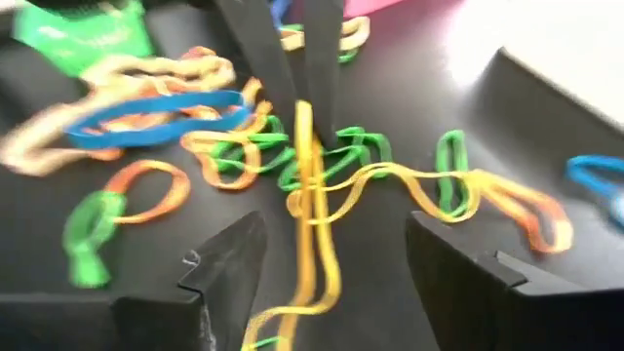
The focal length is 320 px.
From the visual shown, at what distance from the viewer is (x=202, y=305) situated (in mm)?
56

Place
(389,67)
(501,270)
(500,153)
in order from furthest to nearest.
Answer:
(389,67) > (500,153) > (501,270)

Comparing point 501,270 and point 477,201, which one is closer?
point 501,270

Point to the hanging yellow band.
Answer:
[311,195]

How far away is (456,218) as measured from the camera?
0.728 ft

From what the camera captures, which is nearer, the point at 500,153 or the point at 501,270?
the point at 501,270

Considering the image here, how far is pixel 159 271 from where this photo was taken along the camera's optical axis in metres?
0.216

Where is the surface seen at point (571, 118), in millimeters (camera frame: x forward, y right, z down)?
(274, 229, -47)

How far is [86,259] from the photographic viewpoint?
21.9 centimetres

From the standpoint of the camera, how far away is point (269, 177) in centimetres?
25.8

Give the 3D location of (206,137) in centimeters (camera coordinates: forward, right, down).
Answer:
(27.5, -9.0, -3.0)

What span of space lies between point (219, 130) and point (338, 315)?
0.594 ft

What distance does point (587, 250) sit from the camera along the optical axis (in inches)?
8.03

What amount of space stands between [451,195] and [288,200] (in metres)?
0.122

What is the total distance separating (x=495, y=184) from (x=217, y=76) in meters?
0.276

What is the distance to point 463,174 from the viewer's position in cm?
24.0

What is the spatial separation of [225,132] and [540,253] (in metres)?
0.254

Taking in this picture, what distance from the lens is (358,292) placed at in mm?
198
